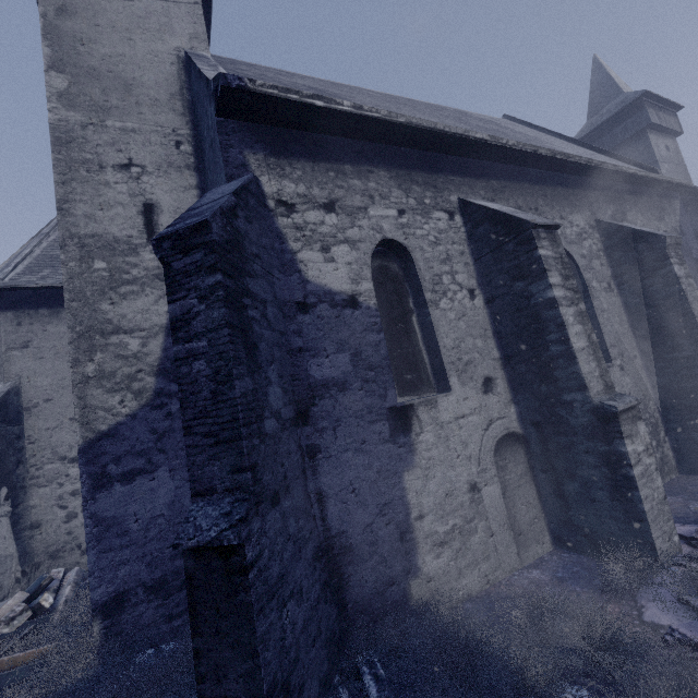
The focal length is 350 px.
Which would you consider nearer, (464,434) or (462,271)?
(464,434)

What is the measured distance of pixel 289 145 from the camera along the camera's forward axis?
5.27m

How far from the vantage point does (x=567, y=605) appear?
3920mm

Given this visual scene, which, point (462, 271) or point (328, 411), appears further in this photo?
point (462, 271)

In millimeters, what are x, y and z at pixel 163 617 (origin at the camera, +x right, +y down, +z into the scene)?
(-2804, 4053, 5262)

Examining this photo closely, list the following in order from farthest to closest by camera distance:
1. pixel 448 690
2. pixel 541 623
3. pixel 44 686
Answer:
pixel 44 686 → pixel 541 623 → pixel 448 690

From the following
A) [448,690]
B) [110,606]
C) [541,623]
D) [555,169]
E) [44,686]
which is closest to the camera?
[448,690]

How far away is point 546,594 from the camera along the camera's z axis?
412 cm

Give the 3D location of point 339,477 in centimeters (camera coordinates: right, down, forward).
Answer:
(-12, 164, 447)

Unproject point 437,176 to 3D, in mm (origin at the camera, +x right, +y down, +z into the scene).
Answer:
(1647, -3202, 6465)

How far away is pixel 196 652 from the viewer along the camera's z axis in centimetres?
278

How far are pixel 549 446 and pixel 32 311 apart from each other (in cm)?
1199

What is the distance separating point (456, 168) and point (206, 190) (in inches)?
193

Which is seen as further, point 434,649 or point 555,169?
point 555,169

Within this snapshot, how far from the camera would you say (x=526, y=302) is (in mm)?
5594

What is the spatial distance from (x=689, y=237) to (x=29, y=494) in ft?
62.1

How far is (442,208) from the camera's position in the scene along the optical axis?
20.7 ft

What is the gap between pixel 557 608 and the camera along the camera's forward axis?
388 cm

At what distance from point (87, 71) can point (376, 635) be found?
34.7 ft

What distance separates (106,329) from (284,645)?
211 inches

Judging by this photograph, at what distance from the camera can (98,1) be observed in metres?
7.14

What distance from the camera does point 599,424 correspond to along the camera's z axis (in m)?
4.86

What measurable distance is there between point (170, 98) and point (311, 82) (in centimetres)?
441
